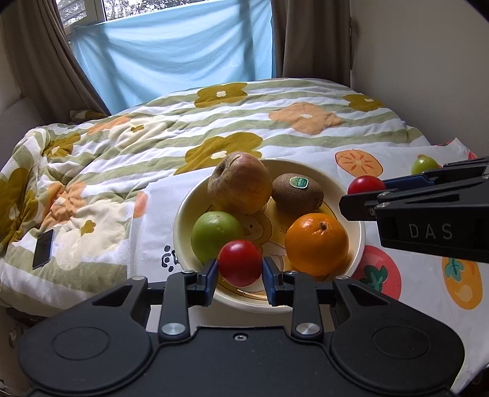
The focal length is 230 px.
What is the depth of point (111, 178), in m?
0.685
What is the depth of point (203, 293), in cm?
10.0
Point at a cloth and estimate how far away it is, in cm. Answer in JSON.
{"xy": [421, 280], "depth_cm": 18.8}
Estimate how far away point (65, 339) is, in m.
0.045
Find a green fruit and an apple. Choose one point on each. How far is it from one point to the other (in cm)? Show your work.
Green fruit: at (216, 228), depth ~ 20.0 cm
Apple: at (240, 182), depth ~ 21.8 cm
Difference in the image plane ~ 4.7 cm
Depth difference = 21.8 - 20.0 = 1.8 cm
Distance = sqrt(difference in the image plane**2 + depth difference**2) = sqrt(4.7**2 + 1.8**2) = 5.0 cm
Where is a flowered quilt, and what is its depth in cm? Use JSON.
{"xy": [75, 181], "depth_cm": 70.7}
